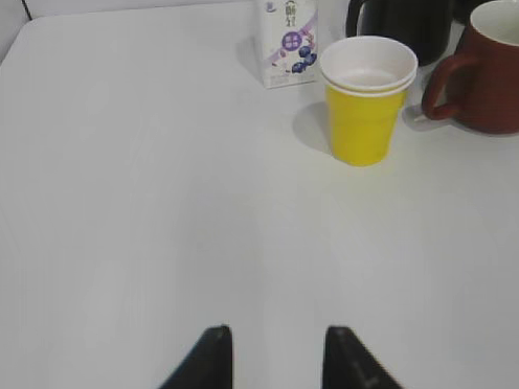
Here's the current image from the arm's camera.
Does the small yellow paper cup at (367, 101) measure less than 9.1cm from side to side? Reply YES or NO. YES.
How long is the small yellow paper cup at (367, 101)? Approx. 10.2cm.
